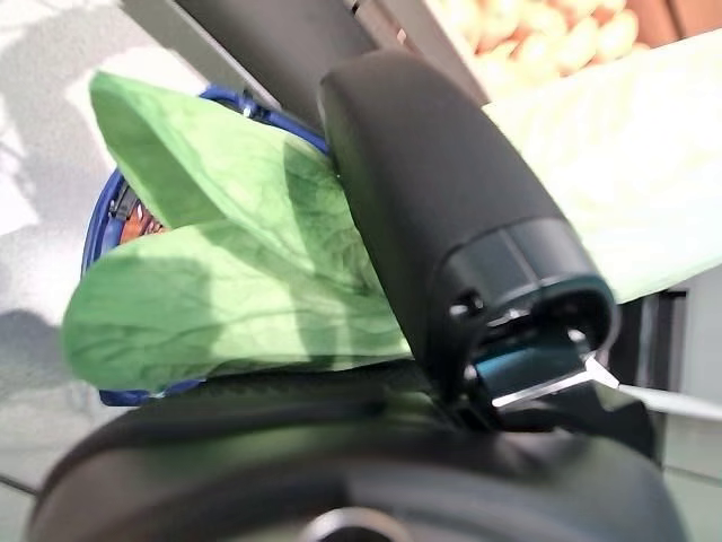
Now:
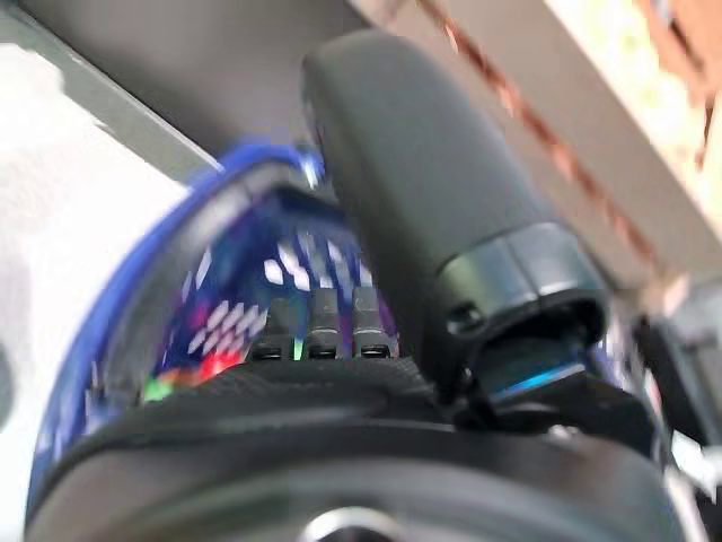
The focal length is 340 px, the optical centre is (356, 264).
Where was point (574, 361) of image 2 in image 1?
on the gripper
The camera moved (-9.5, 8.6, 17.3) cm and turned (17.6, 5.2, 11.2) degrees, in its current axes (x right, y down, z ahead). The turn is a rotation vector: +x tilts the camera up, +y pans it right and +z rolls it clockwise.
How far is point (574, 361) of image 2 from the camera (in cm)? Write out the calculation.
Match in image 1: it moves with the camera, so can't triangulate
Depth ≈ 5.5 cm
